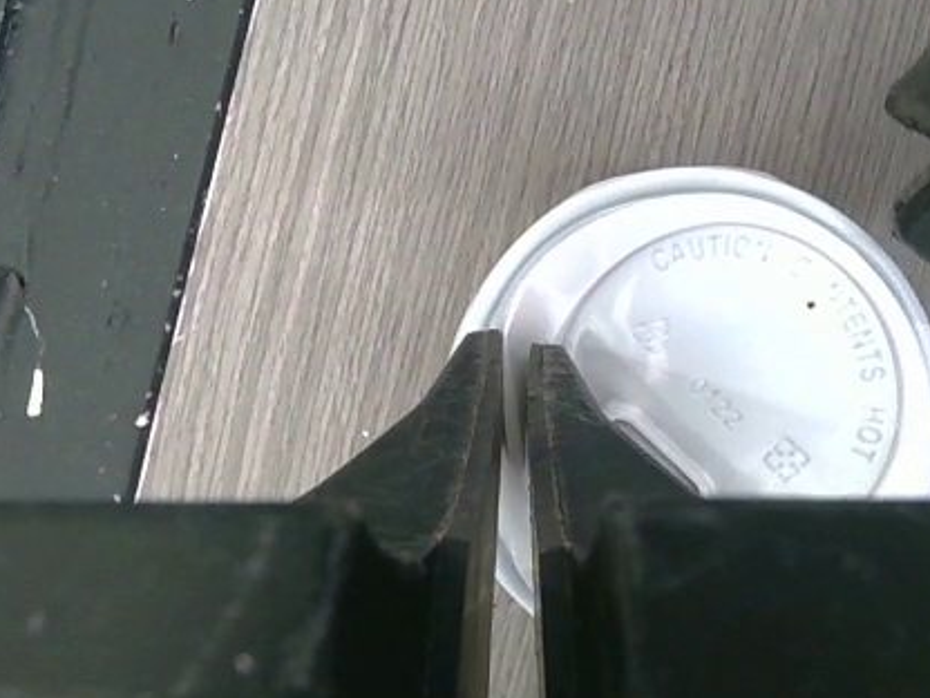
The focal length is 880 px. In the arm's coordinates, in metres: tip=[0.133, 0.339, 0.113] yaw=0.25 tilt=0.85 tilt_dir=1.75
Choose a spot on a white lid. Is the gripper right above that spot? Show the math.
White lid: pixel (736, 323)
Going straight down, the gripper lands at: (512, 366)
Gap right in the picture ≈ 0.038 m
Gap up in the picture ≈ 0.008 m
Picture right, in the arm's axes = (cos(yaw), sin(yaw)) = (cos(0.25), sin(0.25)) = (0.969, 0.247)
Picture up, in the arm's axes = (-sin(yaw), cos(yaw)) = (-0.247, 0.969)
Move = gap right × picture right + gap up × picture up = 0.038 × (0.969, 0.247) + 0.008 × (-0.247, 0.969) = (0.035, 0.017) m
Target = tip + move = (0.133, 0.339) + (0.035, 0.017) = (0.168, 0.356) m
Length of the move = √(0.035² + 0.017²) = 0.039 m
Lined up (within 0.02 m)? 0.039 ≥ 0.02, so no
